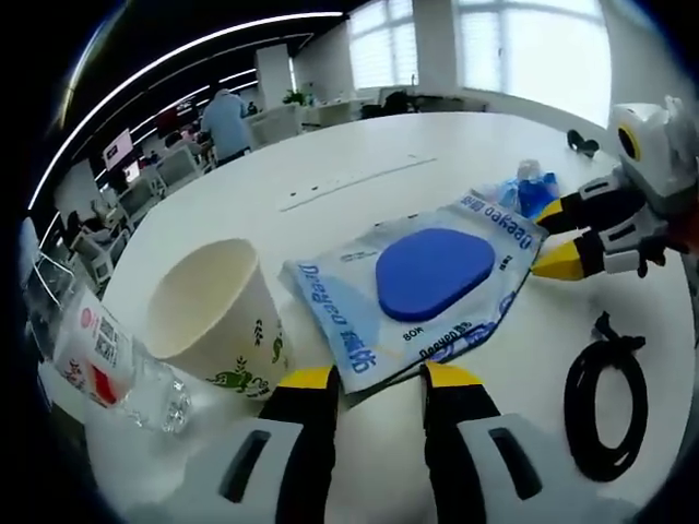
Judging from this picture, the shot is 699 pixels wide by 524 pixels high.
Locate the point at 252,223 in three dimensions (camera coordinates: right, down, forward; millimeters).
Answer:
(-162, -63, 280)

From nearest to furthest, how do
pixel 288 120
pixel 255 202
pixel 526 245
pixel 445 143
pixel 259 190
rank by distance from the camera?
pixel 526 245 → pixel 255 202 → pixel 259 190 → pixel 445 143 → pixel 288 120

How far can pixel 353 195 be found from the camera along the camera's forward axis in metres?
0.297

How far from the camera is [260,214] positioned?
0.295 m

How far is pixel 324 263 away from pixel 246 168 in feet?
1.713

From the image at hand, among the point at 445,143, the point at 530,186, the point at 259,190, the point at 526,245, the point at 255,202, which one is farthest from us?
the point at 445,143

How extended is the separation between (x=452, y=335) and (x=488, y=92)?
2685mm

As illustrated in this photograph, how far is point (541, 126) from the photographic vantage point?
98.1cm

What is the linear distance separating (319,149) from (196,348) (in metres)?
0.564

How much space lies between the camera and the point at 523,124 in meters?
0.865

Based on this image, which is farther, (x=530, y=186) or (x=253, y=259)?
(x=530, y=186)

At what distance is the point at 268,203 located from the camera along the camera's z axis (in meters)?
0.317

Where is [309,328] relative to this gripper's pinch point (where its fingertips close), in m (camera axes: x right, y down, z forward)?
(-0.043, -0.008, 0.035)

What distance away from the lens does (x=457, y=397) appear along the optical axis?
0.260 ft

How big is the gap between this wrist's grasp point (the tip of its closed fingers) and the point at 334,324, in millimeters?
30

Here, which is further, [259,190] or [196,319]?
[259,190]

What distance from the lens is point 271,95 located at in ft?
12.624

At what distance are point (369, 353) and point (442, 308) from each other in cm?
6.0

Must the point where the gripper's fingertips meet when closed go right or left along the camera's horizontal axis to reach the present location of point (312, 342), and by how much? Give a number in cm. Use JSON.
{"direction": "left", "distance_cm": 3.8}

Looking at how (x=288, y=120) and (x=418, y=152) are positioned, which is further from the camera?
(x=288, y=120)

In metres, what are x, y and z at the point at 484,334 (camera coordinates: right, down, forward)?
(0.073, 0.043, 0.134)

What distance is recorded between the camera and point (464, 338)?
0.135m

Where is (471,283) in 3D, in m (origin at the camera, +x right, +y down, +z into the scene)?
(0.074, 0.010, 0.162)

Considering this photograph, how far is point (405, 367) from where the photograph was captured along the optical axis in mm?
126

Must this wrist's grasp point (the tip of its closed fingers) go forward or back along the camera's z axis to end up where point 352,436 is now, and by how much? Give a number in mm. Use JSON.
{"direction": "back", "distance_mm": 21}

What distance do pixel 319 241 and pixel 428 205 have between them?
13.3 centimetres

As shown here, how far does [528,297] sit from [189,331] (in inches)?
9.24
